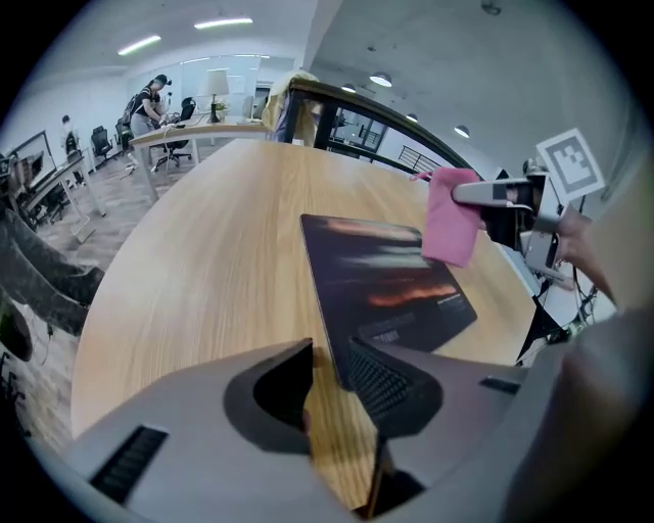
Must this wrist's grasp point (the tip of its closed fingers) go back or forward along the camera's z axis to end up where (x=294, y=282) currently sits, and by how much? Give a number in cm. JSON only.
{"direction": "forward", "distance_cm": 2.5}

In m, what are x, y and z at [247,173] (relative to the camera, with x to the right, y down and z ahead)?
(-0.151, -0.172, 0.252)

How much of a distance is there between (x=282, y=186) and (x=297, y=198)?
0.151ft

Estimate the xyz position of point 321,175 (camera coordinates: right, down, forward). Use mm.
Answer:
(-12, -203, 328)

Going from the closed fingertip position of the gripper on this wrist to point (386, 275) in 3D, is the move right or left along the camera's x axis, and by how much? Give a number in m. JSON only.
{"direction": "right", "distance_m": 0.062}

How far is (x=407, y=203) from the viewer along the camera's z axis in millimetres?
373

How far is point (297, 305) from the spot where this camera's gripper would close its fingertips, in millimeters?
38

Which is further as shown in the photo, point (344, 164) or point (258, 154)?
point (344, 164)

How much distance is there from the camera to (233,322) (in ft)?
0.323

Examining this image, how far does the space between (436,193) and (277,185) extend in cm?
25.4

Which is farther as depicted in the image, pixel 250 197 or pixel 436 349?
pixel 250 197

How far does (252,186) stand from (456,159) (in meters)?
1.157

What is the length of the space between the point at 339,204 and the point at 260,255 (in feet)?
0.553

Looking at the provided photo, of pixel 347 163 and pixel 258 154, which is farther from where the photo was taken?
pixel 347 163

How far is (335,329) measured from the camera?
0.117m

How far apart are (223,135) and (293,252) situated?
1.091 metres

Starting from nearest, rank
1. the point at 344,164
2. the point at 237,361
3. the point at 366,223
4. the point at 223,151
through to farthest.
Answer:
the point at 237,361
the point at 366,223
the point at 223,151
the point at 344,164

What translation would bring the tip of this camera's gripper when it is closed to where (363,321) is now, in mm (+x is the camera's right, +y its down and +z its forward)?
(24, -2, 18)

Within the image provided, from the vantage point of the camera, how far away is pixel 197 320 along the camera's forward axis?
3.53 inches

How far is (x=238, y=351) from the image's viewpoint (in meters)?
0.087

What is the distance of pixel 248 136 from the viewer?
2.335 ft

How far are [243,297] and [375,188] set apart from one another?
39.4cm

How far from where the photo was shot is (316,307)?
0.125 m

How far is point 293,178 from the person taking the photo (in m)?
0.280

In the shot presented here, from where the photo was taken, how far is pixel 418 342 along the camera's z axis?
4.92 inches

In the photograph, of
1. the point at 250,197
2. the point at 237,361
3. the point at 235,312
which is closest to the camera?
the point at 237,361

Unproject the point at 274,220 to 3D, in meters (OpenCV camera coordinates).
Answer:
(-0.065, -0.053, 0.183)
